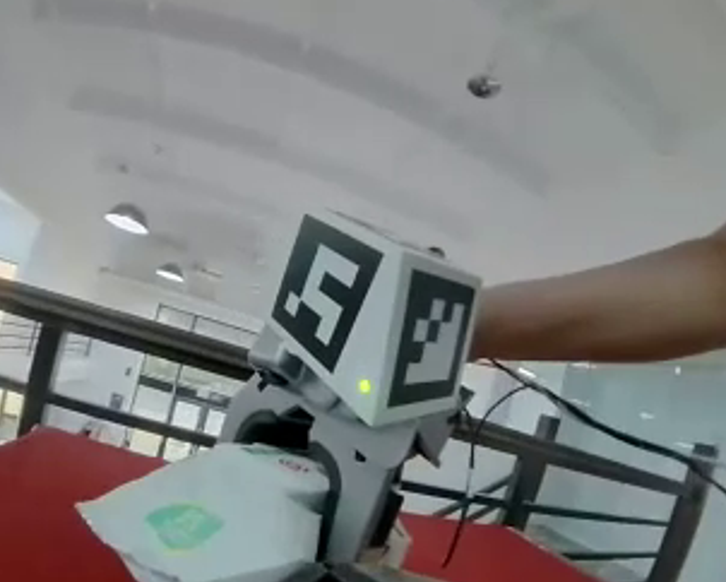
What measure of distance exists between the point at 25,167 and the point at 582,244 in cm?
657.7

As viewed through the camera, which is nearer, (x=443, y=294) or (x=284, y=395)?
(x=443, y=294)

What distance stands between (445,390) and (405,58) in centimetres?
368.1

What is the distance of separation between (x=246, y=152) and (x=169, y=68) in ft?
4.512

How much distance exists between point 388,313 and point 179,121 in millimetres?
5100

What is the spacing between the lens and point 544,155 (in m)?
3.621

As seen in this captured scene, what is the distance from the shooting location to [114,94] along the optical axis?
3799mm

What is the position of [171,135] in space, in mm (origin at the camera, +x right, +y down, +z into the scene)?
(-2401, -2127, 4355)

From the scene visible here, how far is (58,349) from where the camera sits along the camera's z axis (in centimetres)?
68.0

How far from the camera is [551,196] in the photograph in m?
4.067

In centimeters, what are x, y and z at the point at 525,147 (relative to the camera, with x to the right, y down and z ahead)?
(164.3, -149.6, 363.5)

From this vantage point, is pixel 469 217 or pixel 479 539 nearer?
pixel 479 539

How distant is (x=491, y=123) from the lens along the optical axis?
3512 millimetres

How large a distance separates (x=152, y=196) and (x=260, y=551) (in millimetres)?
6362

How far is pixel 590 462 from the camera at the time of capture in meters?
1.160

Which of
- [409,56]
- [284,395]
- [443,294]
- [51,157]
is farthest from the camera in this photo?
[51,157]

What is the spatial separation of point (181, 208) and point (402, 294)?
6.316 meters

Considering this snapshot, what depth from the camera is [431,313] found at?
0.457ft

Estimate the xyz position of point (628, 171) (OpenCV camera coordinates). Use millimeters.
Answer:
(2449, -1200, 3089)

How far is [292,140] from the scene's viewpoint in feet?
14.083

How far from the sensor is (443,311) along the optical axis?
5.72 inches

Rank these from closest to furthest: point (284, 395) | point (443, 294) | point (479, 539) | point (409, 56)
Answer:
point (443, 294), point (284, 395), point (479, 539), point (409, 56)

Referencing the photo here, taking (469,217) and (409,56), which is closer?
(409,56)
